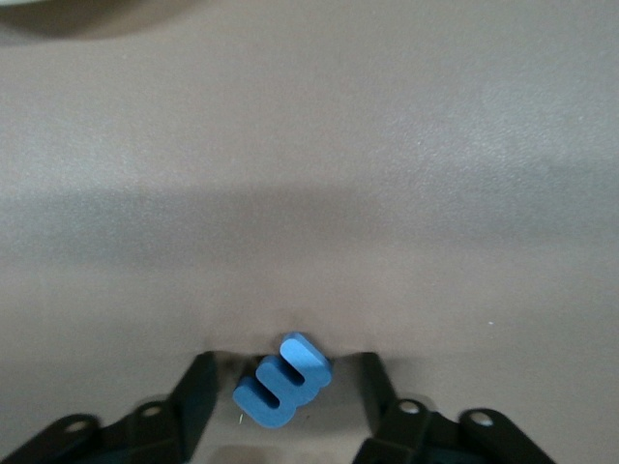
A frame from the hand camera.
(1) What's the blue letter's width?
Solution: 2.4 cm
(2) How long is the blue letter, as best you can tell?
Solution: 3.8 cm
